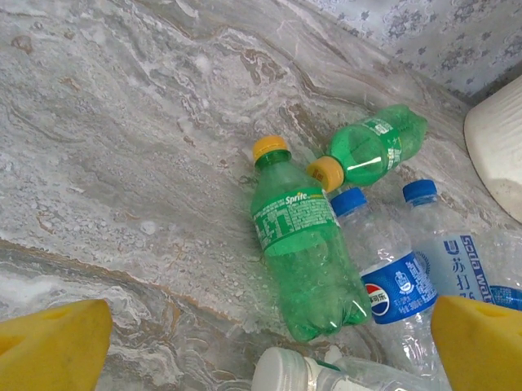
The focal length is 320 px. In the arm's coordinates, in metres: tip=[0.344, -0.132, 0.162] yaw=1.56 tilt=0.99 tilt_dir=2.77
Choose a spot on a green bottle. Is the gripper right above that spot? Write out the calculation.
Green bottle: pixel (323, 296)
Going straight down, the gripper lands at: (165, 335)
Offset right in the picture ≈ 0.085 m
Offset up in the picture ≈ 0.023 m
Picture right, in the arm's axes = (cos(yaw), sin(yaw)) = (cos(1.56), sin(1.56)) = (0.011, 1.000)
Picture up, in the arm's axes = (-sin(yaw), cos(yaw)) = (-1.000, 0.011)
Move = offset right · picture right + offset up · picture up = 0.085 · (0.011, 1.000) + 0.023 · (-1.000, 0.011) = (-0.022, 0.085) m
Goal = tip + move = (0.344, -0.132) + (-0.022, 0.085) = (0.322, -0.047) m
Distance to move = √((-0.022)² + 0.085²) = 0.088 m
Lined up (within 0.02 m)? 0.088 ≥ 0.02, so no
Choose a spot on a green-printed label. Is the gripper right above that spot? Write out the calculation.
Green-printed label: pixel (298, 211)
Going straight down, the gripper lands at: (165, 335)
Offset right in the picture ≈ 0.068 m
Offset up in the picture ≈ 0.080 m
Picture right, in the arm's axes = (cos(yaw), sin(yaw)) = (cos(1.56), sin(1.56)) = (0.011, 1.000)
Picture up, in the arm's axes = (-sin(yaw), cos(yaw)) = (-1.000, 0.011)
Move = offset right · picture right + offset up · picture up = 0.068 · (0.011, 1.000) + 0.080 · (-1.000, 0.011) = (-0.079, 0.069) m
Goal = tip + move = (0.344, -0.132) + (-0.079, 0.069) = (0.265, -0.063) m
Distance to move = √((-0.079)² + 0.069²) = 0.105 m
Lined up (within 0.02 m)? 0.105 ≥ 0.02, so no
